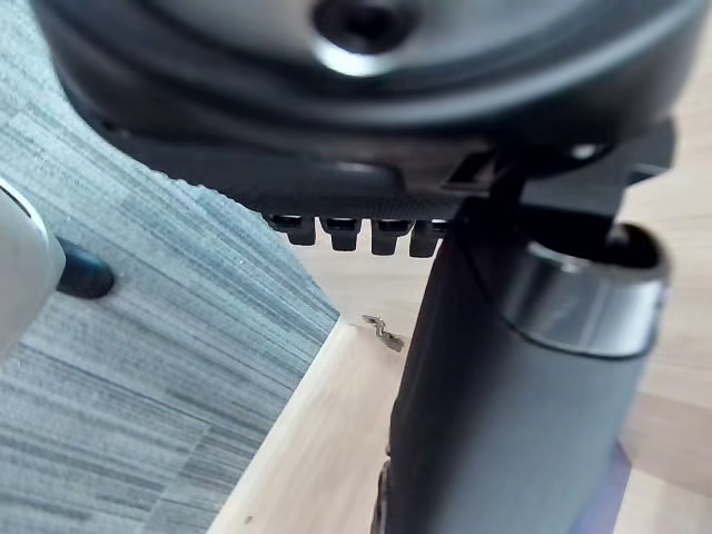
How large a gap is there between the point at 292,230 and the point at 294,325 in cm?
58.9

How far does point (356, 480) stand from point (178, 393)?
16.51 inches

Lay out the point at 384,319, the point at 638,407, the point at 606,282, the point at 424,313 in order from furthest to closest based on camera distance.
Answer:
the point at 384,319, the point at 638,407, the point at 424,313, the point at 606,282

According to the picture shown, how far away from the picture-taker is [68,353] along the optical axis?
478 millimetres

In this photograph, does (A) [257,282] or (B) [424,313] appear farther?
(A) [257,282]

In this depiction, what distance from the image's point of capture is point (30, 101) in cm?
42.9

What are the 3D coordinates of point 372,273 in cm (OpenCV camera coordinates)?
(0.1, -1.5, 47.2)

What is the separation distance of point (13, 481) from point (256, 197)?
673mm

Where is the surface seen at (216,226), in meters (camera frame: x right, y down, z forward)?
(-0.272, -0.100, 0.584)

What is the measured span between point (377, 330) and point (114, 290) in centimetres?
43.1

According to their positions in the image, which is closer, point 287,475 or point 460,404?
point 460,404

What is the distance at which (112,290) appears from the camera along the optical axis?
0.504m

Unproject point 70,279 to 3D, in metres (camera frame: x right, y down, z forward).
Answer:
(-0.424, -0.005, 0.466)

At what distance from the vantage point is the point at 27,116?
0.429 m

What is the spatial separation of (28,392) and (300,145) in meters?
0.639

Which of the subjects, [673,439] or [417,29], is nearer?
[417,29]

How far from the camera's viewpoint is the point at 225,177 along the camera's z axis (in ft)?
0.203

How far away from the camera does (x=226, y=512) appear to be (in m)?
0.618

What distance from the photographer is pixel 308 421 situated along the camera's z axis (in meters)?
0.651

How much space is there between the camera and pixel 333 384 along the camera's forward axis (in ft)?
2.219

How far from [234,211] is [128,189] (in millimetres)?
155

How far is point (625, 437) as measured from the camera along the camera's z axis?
1.407ft

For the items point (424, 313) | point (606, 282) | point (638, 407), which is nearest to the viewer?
point (606, 282)
